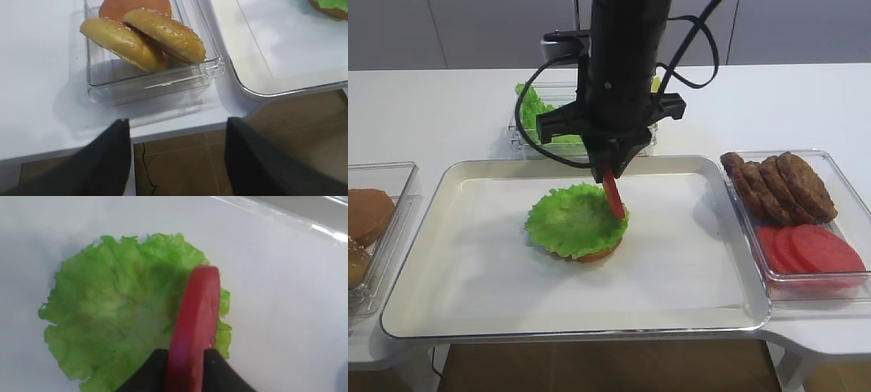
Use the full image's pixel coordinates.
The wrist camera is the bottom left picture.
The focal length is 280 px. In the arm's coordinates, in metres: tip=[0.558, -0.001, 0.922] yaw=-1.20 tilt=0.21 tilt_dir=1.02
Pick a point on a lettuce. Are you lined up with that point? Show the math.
Lettuce: pixel (124, 315)
Going straight down, the gripper lands at: (186, 391)
Gap right in the image ≈ -0.050 m
Gap up in the image ≈ 0.016 m
Image right, in the arm's axes = (cos(yaw), sin(yaw)) = (cos(-1.20), sin(-1.20)) = (0.362, -0.932)
Image up, in the arm's axes = (-sin(yaw), cos(yaw)) = (0.932, 0.362)
Move = gap right × image right + gap up × image up = -0.050 × (0.362, -0.932) + 0.016 × (0.932, 0.362) = (-0.003, 0.052) m
New position = tip + move = (0.558, -0.001) + (-0.003, 0.052) = (0.555, 0.051) m
Length of the move = √((-0.003)² + 0.052²) = 0.052 m
Lined up (within 0.02 m)? 0.052 ≥ 0.02, so no
